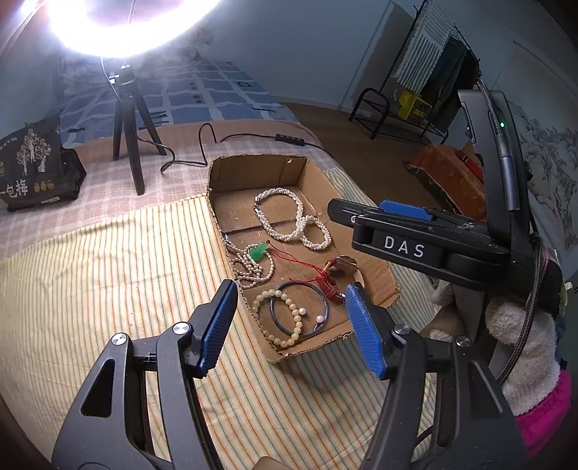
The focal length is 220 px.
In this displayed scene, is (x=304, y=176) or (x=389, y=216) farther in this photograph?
(x=304, y=176)

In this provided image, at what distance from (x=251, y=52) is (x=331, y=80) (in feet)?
2.568

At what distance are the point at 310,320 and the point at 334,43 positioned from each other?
1966 mm

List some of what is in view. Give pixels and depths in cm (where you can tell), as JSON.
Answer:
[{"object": "green pendant", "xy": [257, 252], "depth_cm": 27.6}, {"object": "open cardboard box", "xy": [253, 161], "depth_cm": 31.9}, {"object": "black packet", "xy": [33, 170]}, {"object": "clothes rack", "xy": [377, 115]}, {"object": "cream bead bracelet", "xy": [255, 307]}, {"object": "white pearl necklace", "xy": [278, 217]}]

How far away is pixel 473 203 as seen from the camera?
3.608ft

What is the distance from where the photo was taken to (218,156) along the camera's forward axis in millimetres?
397

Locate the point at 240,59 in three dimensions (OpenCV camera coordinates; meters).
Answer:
(-0.350, -1.178, 1.205)

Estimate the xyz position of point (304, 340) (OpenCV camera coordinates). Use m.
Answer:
(0.016, 0.125, 0.226)

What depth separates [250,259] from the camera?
0.266m

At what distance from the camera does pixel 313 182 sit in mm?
353

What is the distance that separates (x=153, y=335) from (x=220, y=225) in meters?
0.165

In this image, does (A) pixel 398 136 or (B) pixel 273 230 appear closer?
(B) pixel 273 230

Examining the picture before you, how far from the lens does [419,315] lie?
298mm

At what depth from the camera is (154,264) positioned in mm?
231

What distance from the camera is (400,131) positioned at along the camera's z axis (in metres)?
2.148

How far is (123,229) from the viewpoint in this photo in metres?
0.240

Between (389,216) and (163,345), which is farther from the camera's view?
(389,216)

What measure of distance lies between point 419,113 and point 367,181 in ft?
4.290
